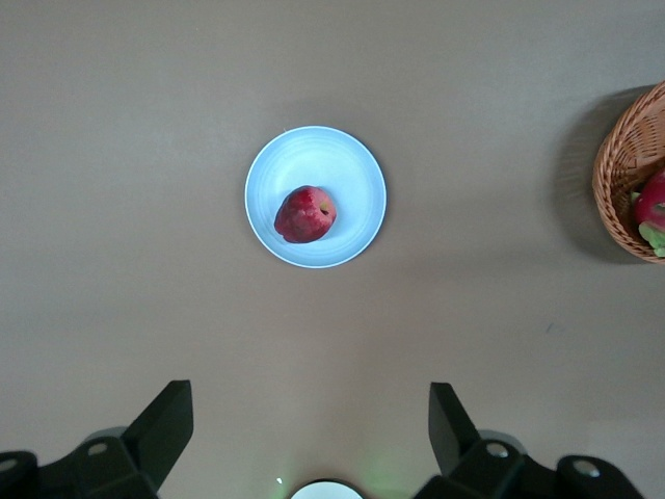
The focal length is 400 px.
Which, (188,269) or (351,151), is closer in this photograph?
(351,151)

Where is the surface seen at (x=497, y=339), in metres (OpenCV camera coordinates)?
(0.255, 0.135, 0.633)

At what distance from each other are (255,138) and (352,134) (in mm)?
139

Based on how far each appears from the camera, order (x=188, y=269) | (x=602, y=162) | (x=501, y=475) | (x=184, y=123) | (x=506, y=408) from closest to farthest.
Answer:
(x=501, y=475) < (x=602, y=162) < (x=184, y=123) < (x=188, y=269) < (x=506, y=408)

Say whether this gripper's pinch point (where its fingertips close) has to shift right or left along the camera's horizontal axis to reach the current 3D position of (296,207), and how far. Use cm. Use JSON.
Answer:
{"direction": "left", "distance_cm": 4.1}

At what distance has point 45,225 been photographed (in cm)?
60.8

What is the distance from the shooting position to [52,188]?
59.5 cm

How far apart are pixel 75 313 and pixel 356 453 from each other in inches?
20.41

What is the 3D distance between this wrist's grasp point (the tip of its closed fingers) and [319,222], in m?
0.38

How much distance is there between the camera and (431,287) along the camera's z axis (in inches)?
24.28

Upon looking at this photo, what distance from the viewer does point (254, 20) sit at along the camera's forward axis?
21.21 inches

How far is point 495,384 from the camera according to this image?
0.65 metres

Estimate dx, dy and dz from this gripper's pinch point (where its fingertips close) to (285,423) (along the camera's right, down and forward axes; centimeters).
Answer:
(-7.5, 22.3, 51.2)

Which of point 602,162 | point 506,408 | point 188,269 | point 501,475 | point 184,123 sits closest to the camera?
point 501,475

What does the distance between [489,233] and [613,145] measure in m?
0.19

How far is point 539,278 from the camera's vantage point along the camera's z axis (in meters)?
0.61

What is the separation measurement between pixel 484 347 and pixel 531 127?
1.106ft

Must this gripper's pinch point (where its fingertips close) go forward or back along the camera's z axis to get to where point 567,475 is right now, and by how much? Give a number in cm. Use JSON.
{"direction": "back", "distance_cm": 7.0}

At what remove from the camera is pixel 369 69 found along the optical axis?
0.55 meters

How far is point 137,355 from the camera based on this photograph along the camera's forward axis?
65.4cm

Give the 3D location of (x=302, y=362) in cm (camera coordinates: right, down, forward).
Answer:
(-5.3, 17.5, 65.0)

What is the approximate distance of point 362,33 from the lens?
0.54 meters

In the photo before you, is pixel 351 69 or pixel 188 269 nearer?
pixel 351 69

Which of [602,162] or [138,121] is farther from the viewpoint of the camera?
[138,121]

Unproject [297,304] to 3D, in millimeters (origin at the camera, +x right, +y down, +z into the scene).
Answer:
(-59, 78, 628)

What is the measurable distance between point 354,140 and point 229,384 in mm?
435

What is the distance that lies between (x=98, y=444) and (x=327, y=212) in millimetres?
454
